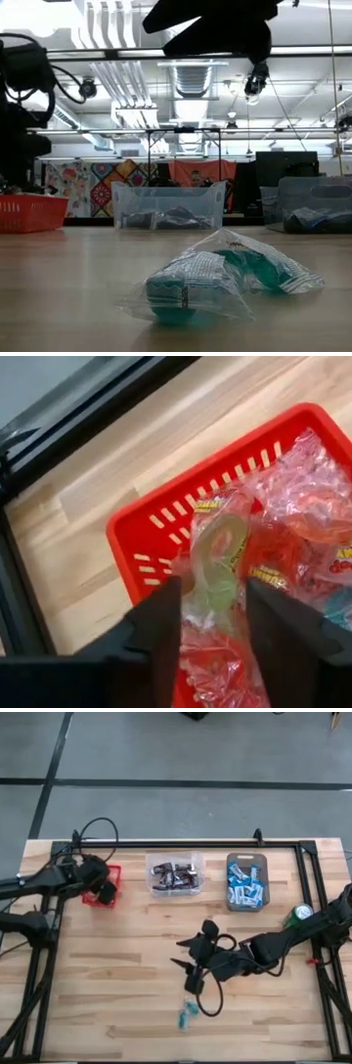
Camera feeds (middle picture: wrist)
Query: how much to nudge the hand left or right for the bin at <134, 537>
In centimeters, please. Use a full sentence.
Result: The horizontal offset in the image from the tool tip to the bin at <134, 537> is 3.6 cm left.
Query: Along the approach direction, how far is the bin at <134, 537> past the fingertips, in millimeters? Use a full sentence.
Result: The approach depth from the fingertips to the bin at <134, 537> is about 54 mm.
